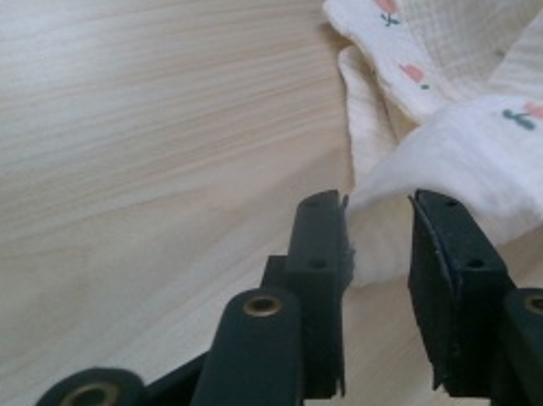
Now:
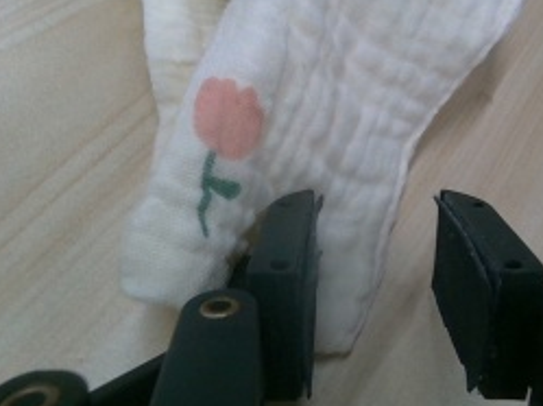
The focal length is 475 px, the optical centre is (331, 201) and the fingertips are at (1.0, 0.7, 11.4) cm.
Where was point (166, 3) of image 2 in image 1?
[363, 123]
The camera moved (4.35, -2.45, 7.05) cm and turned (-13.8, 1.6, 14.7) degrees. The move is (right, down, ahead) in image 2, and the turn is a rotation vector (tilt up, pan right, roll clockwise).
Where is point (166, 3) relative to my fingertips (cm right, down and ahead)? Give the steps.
Same point in image 1: (363, 123)
Lens distortion: small
With the camera's turn undone = (363, 123) rotated by (13.8, -1.6, -14.7) degrees = (314, -5)
Parallax in x = 314 − 166 = 148 px
Pixels from centre = 314 − 331 = -17 px
Depth = (focal length × move right − pixels from centre × move ahead) ÷ parallax = (475 × 4.35 − (-17) × 7.05) ÷ 148 = (2066.25 − (-119.85)) ÷ 148 = 2186.1 ÷ 148 = 14.8 cm
Right of the camera = (x − centre x) × depth ÷ focal length = (166 − 331) × 14.8 ÷ 475 = -5.1 cm
Down from the camera = (y − centre y) × depth ÷ focal length = (3 − 201) × 14.8 ÷ 475 = -6.2 cm
From the fingertips = (right, down, depth) − fingertips = (-5.1, -6.2, 14.8) − (1.0, 0.7, 11.4) = (-6.1, -6.9, 3.4) cm
Between the fingers? no
